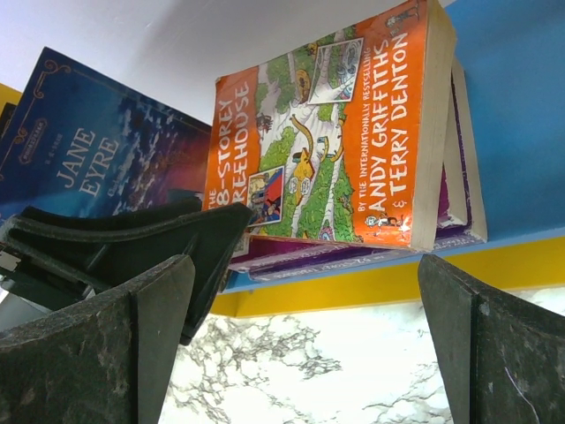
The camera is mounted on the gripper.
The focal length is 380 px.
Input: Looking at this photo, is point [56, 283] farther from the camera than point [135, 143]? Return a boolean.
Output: False
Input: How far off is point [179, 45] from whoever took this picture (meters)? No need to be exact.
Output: 0.50m
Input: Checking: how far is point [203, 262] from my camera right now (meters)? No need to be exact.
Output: 0.22m
